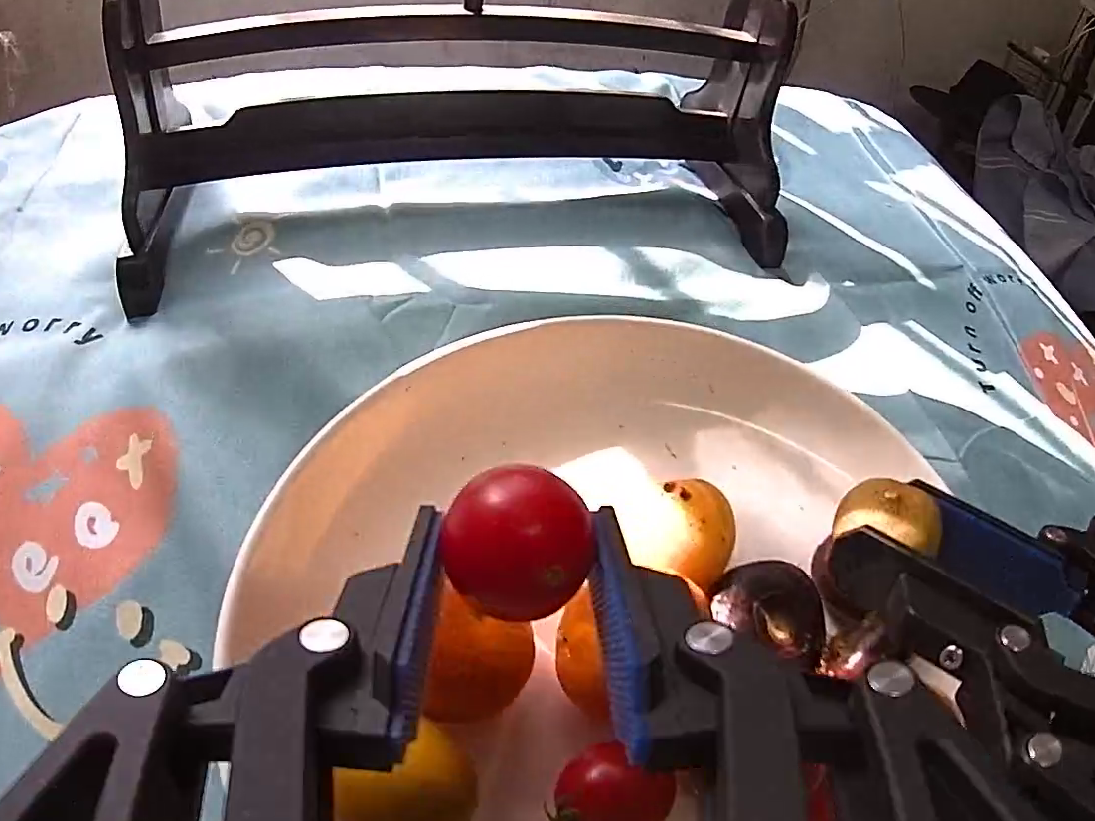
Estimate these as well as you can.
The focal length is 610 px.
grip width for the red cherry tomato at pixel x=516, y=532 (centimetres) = 2.8
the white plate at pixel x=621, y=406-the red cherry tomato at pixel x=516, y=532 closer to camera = red cherry tomato
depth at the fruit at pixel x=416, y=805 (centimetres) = 11.2
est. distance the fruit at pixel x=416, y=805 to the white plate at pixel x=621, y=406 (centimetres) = 15.9
